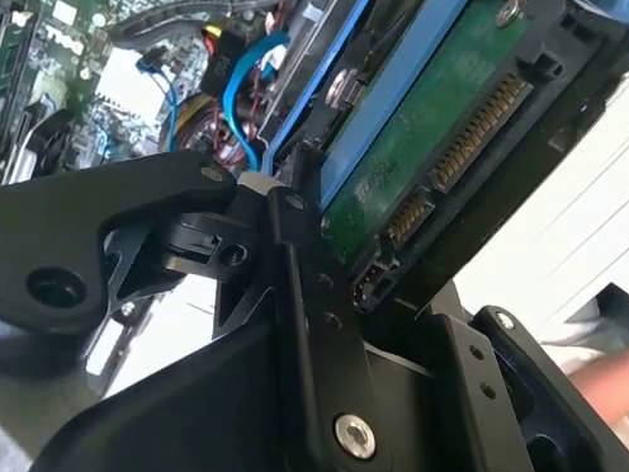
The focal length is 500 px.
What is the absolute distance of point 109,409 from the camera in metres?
0.063

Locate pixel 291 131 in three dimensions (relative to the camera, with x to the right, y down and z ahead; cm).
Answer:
(-0.9, -4.0, 18.9)

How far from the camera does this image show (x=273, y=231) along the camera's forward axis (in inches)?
4.04

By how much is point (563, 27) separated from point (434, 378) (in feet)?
0.220

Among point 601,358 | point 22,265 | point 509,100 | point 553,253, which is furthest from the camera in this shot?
point 601,358

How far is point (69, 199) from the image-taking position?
0.270 feet

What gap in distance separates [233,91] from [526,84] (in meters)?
0.194

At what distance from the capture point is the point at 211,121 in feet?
1.096

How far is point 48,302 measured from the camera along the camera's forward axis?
6.9 cm

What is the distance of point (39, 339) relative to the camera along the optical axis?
0.211 feet

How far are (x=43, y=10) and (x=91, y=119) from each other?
3.14 inches

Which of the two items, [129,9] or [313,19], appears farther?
[129,9]

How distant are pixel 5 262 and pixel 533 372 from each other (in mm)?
100

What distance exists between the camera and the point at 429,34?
0.375 ft

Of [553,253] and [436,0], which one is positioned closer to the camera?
[436,0]

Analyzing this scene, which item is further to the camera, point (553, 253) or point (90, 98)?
point (553, 253)

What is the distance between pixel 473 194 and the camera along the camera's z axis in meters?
0.098

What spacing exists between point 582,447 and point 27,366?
93mm

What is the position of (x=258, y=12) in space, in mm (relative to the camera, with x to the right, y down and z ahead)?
(-38, -150, 329)

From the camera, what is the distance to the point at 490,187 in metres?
0.096

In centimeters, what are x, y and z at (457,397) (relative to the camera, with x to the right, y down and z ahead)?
(2.5, 2.8, 8.8)

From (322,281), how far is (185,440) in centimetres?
3.9

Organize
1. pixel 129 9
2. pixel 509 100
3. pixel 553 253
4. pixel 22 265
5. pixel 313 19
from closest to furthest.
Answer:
pixel 22 265 < pixel 509 100 < pixel 313 19 < pixel 129 9 < pixel 553 253
